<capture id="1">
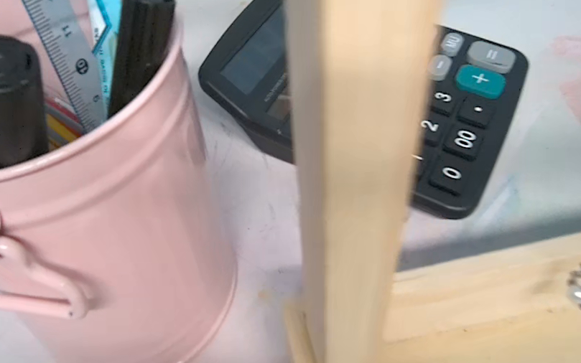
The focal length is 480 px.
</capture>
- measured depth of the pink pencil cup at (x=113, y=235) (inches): 5.1
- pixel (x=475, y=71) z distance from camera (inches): 10.5
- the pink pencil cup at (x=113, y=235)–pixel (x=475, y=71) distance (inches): 8.3
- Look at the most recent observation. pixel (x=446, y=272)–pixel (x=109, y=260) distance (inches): 4.3
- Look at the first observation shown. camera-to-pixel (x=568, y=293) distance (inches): 7.4
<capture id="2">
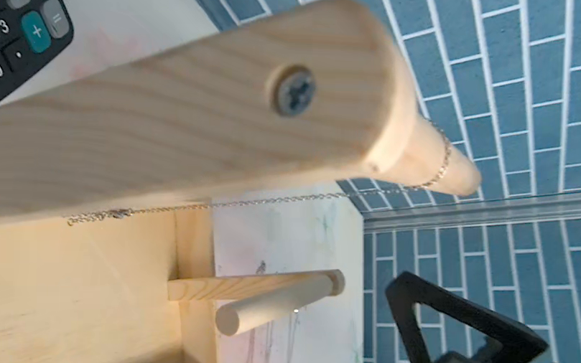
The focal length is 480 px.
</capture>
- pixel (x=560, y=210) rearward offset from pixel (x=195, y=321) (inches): 19.1
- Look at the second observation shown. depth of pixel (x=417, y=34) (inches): 22.5
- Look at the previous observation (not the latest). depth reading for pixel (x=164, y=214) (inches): 5.5
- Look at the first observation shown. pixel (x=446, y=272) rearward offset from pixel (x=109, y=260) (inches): 1.5
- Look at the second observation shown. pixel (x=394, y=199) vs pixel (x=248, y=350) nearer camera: pixel (x=248, y=350)
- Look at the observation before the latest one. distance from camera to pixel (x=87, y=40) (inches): 5.4
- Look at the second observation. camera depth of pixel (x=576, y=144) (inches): 29.8
